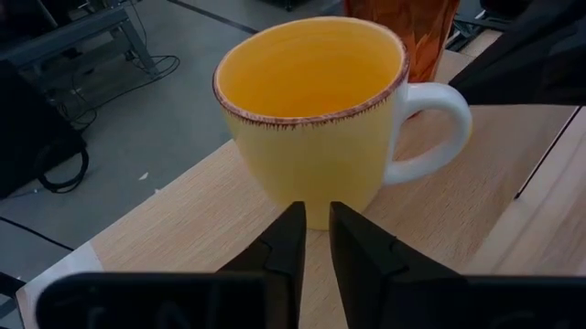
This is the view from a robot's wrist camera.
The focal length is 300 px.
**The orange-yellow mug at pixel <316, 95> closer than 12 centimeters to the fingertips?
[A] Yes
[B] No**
A

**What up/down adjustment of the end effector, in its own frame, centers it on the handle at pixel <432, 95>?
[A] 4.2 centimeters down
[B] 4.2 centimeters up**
B

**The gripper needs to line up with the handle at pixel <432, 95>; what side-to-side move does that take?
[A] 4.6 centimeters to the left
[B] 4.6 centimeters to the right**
B

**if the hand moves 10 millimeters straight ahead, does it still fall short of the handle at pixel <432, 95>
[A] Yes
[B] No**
A

